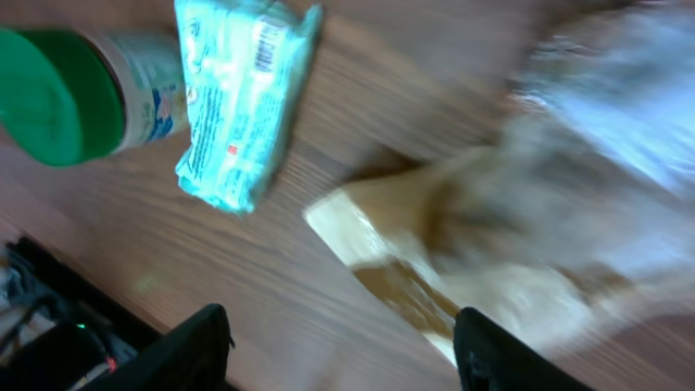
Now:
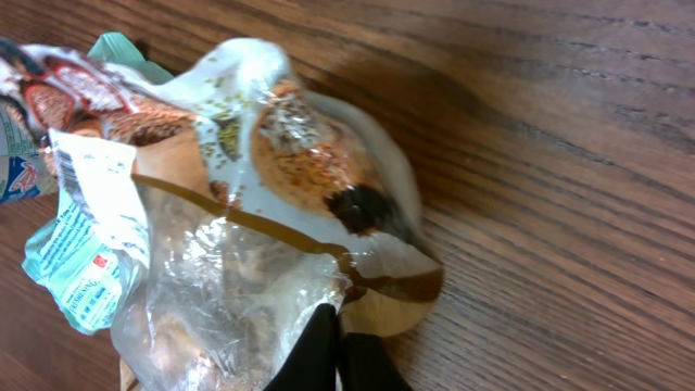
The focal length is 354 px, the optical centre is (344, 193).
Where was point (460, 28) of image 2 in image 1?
out of view
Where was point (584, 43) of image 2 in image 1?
out of view
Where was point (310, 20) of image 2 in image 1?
out of view
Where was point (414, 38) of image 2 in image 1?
out of view
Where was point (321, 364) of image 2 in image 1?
on the gripper
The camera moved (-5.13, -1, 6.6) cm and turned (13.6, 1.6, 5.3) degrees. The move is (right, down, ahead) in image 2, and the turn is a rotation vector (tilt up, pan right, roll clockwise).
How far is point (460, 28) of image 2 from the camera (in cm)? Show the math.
In image 1: out of view, so can't triangulate
Estimated depth ~ 10.8 cm
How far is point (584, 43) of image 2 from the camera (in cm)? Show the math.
In image 1: out of view, so can't triangulate
Estimated depth ~ 9.8 cm
